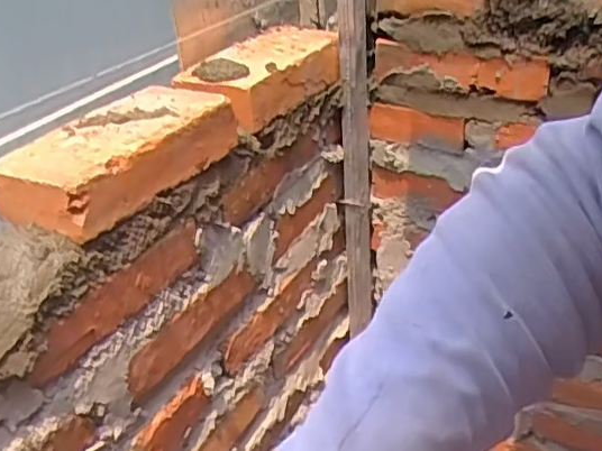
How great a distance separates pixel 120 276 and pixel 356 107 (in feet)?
1.130

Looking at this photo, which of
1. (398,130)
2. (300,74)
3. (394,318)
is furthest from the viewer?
(398,130)

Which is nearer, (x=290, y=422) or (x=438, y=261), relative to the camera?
(x=438, y=261)

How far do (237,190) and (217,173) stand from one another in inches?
1.43

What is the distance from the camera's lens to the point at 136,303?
539mm

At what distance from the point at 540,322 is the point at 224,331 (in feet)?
1.448

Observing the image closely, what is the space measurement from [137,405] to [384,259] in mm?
397

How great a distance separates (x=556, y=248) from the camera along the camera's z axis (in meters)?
0.275

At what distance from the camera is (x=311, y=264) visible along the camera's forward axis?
786mm

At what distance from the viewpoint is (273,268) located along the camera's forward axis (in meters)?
0.723

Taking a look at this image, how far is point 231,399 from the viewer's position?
69.6 centimetres

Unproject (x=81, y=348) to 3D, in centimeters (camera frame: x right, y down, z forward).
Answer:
(-15.9, 8.9, 49.8)

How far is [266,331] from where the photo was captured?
0.732m

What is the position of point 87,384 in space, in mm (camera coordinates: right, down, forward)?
(-158, 117, 508)

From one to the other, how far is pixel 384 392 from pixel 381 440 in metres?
0.019

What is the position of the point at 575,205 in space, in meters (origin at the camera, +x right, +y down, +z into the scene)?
(0.112, -0.008, 0.275)

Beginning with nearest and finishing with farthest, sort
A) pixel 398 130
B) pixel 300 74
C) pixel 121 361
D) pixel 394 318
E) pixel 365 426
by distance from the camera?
pixel 365 426 → pixel 394 318 → pixel 121 361 → pixel 300 74 → pixel 398 130

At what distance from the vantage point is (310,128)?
2.326 feet

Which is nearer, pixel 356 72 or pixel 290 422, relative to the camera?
pixel 356 72

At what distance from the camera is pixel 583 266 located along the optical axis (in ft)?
0.908

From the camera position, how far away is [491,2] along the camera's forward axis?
0.648m

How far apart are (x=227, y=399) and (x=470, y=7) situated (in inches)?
17.96

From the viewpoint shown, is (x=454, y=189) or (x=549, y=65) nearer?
(x=549, y=65)
